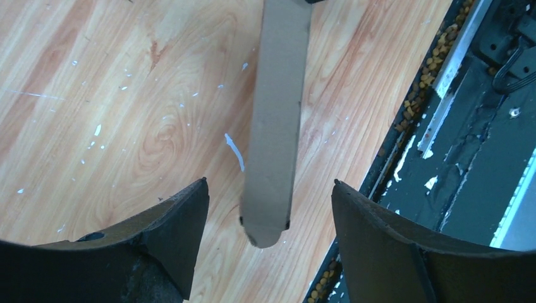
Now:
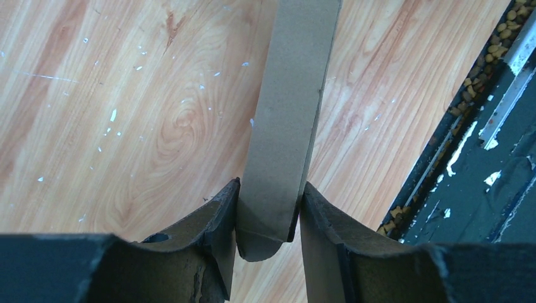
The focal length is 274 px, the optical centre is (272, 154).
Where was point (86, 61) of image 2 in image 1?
[74, 81]
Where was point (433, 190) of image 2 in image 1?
[384, 194]
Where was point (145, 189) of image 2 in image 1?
[125, 198]
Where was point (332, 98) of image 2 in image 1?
hidden
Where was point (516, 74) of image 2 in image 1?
[441, 98]
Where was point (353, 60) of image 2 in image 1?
[312, 84]
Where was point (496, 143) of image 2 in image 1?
[431, 153]
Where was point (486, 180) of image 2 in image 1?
[426, 185]
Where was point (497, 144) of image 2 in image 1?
[432, 154]
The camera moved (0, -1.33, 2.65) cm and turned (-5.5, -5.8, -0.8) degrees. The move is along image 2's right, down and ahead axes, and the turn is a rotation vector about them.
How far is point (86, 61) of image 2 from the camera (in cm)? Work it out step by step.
In image 1: (74, 81)
Lens distortion: small
Without the rotation = (74, 81) rotated by (5.5, 5.8, 0.8) degrees = (110, 55)
Disparity in x = 110 - 86 = 24 px
Pixels from centre = 110 - 272 = -162 px
Depth = (focal length × move right - pixels from centre × move ahead) / disparity = (274 × 0 - (-162) × 2.65) / 24 = (0 - (-429.3)) / 24 = 429.3 / 24 = 17.9 cm
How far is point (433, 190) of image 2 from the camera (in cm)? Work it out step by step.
In image 1: (384, 194)
Lens distortion: small
Without the rotation = (384, 194) rotated by (5.5, 5.8, 0.8) degrees = (416, 170)
Disparity in y = 170 - 190 = -20 px
Pixels from centre = 170 - 154 = 16 px
Depth = (focal length × move down - pixels from centre × move ahead) / disparity = (274 × (-1.33) - 16 × 2.65) / (-20) = (-364.42 - 42.4) / (-20) = -406.82 / (-20) = 20.3 cm
